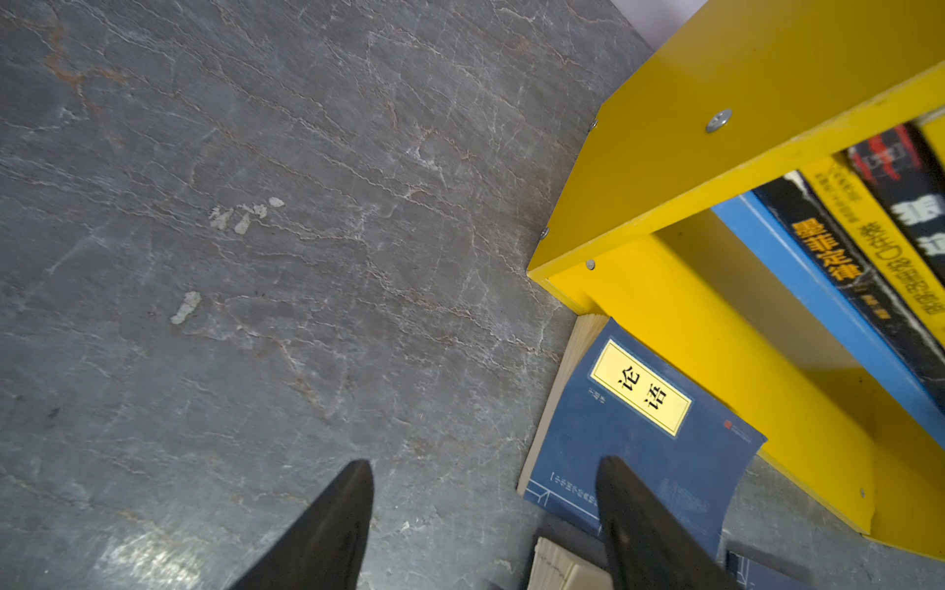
### If the image were rotated 90 degrees clockwise, would the yellow book at pixel [841, 191] be above or below the navy book at pixel [625, 406]?
Below

### If the camera's far clipping plane were pulled steadily inward, which of the black book at pixel [785, 195] or the navy book at pixel [625, 406] would get clipped first?
The navy book

### If an ultrasonic sensor beside the lens pinged both, which echo would return first: the yellow book at pixel [841, 191] or the navy book at pixel [625, 406]?
The yellow book

### Which sideways nudge to the navy book at pixel [625, 406] is the risky one with the yellow book at pixel [841, 191] nearby, right or left from the camera's view?
Right

